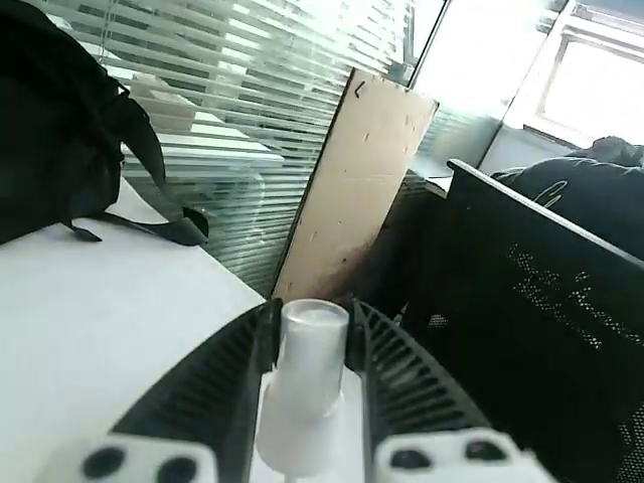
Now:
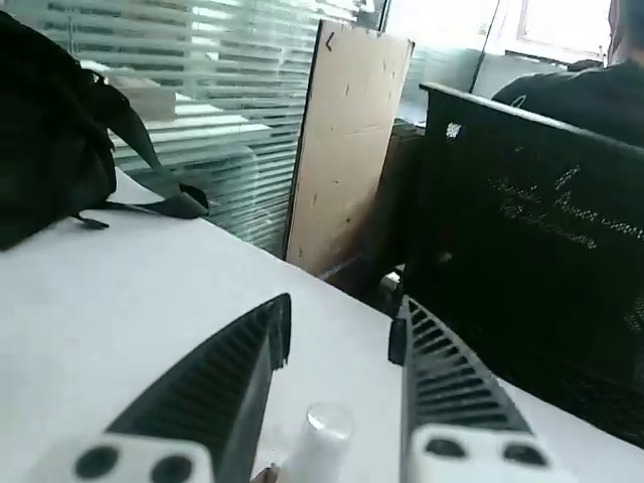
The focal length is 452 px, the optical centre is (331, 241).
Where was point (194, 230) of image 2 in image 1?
[191, 257]
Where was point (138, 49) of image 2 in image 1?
[169, 64]
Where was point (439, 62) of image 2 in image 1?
[459, 124]
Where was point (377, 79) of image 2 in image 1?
[397, 131]
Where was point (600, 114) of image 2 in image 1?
[613, 215]
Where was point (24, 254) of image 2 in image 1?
[8, 257]
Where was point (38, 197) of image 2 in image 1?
[36, 201]
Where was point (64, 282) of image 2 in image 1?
[43, 296]
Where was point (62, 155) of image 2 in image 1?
[70, 161]
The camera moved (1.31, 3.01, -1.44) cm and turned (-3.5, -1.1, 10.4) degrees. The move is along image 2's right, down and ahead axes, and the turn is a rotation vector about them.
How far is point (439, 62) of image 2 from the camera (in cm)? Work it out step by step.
Match in image 1: (459, 124)
Lens distortion: small
With the camera's turn undone = (459, 124) rotated by (3.5, 1.1, -10.4) degrees = (445, 71)
Disparity in y = 71 − 62 = 9 px, too small to triangulate
Estimated depth ≈ 151.6 cm
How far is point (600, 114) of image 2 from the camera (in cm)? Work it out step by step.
Match in image 1: (613, 215)
Lens distortion: small
With the camera's turn undone = (613, 215) rotated by (3.5, 1.1, -10.4) degrees = (616, 134)
Disparity in y = 134 − 114 = 20 px
Pixels from centre = 134 − 241 = -107 px
Depth = (focal length × move down − pixels from centre × move ahead) / disparity = (452 × 3.01 − (-107) × (-1.44)) / 20 = (1360.52 − 154.08) / 20 = 1206.44 / 20 = 60.3 cm
